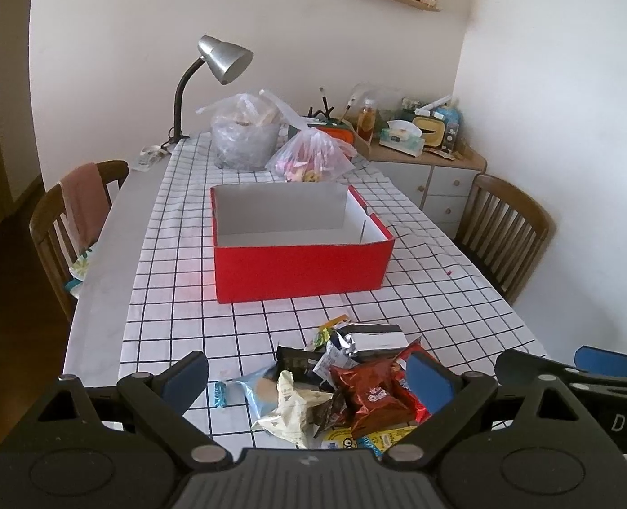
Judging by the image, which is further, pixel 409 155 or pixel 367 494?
pixel 409 155

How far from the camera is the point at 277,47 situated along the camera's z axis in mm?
1105

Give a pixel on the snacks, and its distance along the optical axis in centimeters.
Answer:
(347, 388), 36.3 centimeters

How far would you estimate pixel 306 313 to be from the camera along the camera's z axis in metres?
0.513

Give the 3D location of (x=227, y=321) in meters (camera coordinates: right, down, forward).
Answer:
(-0.127, 0.098, 0.478)

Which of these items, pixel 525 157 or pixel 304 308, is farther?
pixel 525 157

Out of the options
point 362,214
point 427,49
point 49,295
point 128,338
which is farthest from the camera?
point 49,295

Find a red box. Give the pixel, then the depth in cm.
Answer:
(302,267), 50.0 cm

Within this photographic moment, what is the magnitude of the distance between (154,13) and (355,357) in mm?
1264

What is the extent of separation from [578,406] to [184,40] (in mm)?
1342

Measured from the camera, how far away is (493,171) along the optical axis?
1.295 meters

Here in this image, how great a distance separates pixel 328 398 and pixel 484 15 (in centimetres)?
166.3

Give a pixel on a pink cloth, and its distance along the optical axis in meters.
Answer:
(82, 200), 0.816 meters

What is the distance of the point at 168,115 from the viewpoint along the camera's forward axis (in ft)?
3.661

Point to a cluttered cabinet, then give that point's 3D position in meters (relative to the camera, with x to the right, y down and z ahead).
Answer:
(437,173), at (0.493, -0.328, 1.258)

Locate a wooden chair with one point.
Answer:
(46, 208)

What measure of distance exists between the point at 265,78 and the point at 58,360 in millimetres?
1509

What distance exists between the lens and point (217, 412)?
35.3 cm

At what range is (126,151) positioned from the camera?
3.708ft

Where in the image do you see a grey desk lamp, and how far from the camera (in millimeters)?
[221, 61], 844 millimeters

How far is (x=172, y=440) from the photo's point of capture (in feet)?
0.195

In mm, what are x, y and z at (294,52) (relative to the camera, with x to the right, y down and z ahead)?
(-69, -784, 1134)

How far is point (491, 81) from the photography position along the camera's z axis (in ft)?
3.885
